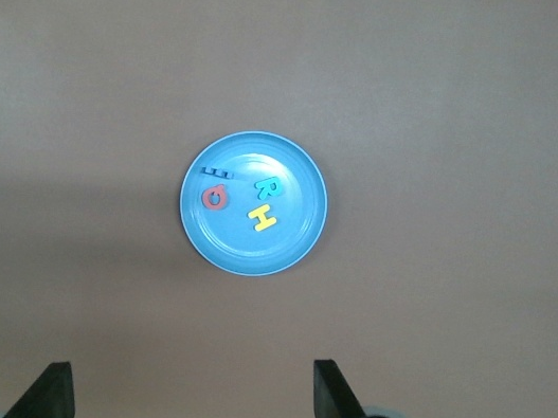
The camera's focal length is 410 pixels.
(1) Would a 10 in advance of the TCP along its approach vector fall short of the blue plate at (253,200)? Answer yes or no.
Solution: Yes.
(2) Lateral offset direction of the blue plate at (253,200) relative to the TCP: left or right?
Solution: Right.
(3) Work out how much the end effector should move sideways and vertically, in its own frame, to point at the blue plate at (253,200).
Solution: Right: 2.3 in, then up: 1.4 in.
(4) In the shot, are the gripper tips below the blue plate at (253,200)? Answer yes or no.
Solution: Yes.
